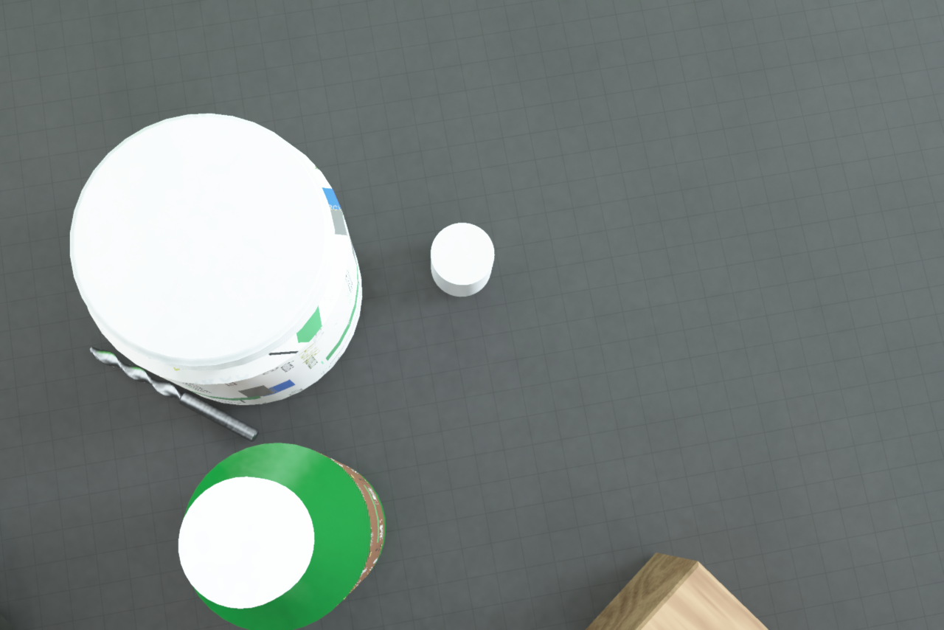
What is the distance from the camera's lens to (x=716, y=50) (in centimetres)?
45.3

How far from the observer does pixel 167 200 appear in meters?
0.335

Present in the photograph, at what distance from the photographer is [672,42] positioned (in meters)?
0.453

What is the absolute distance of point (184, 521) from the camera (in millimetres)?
252

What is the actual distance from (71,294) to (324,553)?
203 millimetres

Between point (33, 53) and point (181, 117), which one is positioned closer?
point (181, 117)

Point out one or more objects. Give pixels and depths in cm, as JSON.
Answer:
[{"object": "jar", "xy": [217, 259], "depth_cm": 33.2}, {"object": "cap", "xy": [462, 259], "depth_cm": 40.9}]

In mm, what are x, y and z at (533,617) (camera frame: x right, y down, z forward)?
(23, 115, 410)

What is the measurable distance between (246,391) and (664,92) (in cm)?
21.2

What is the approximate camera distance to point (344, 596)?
11.73 inches

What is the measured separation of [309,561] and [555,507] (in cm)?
17.2

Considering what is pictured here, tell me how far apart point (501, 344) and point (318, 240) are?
0.382 feet

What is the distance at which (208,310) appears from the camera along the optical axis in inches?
12.95

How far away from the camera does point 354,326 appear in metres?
0.416

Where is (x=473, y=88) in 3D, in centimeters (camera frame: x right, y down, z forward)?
(0.1, -9.4, 44.7)

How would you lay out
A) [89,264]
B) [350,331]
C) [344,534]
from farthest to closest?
1. [350,331]
2. [89,264]
3. [344,534]

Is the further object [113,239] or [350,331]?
[350,331]

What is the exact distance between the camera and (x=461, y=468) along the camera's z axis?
419mm
